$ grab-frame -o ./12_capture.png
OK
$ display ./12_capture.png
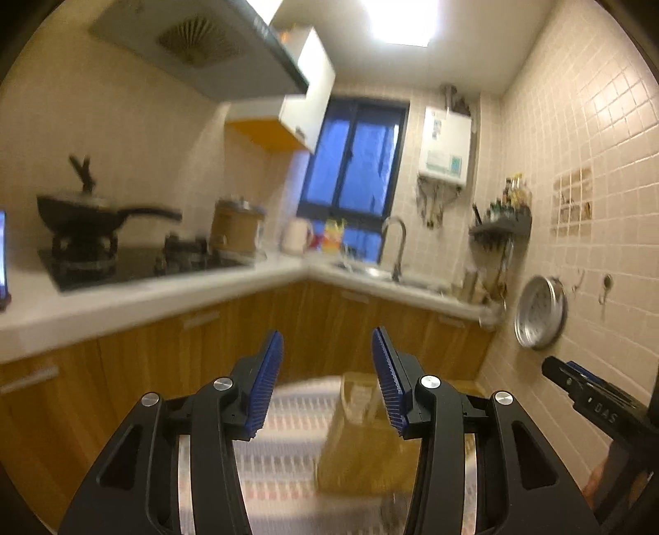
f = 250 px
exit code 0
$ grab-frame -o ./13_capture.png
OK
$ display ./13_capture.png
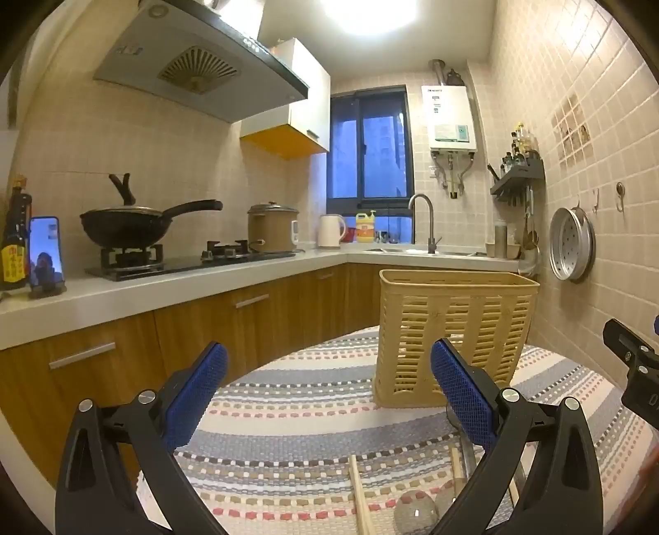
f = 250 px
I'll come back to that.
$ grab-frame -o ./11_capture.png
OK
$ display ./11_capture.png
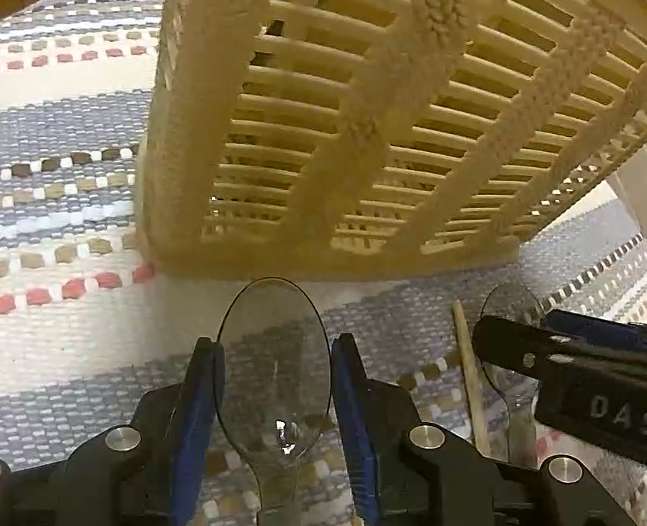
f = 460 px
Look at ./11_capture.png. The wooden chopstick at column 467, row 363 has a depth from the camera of 17.7 centimeters.
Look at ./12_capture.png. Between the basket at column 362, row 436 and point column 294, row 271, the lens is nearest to the basket at column 362, row 436.
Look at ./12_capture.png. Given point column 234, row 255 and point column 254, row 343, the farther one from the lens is point column 234, row 255.
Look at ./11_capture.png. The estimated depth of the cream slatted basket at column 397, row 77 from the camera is 8.7 centimeters.
